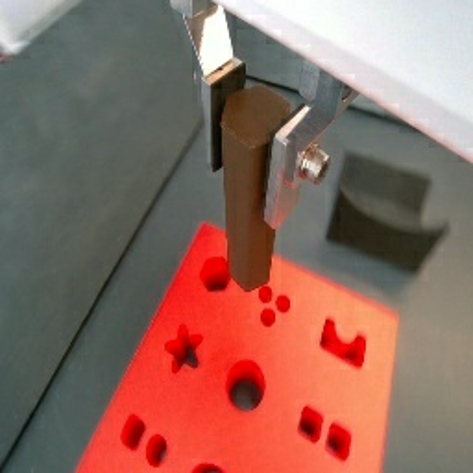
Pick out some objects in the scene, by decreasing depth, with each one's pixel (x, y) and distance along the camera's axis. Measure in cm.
- dark curved block: [377, 207], 41.6 cm
- red board with holes: [291, 374], 27.2 cm

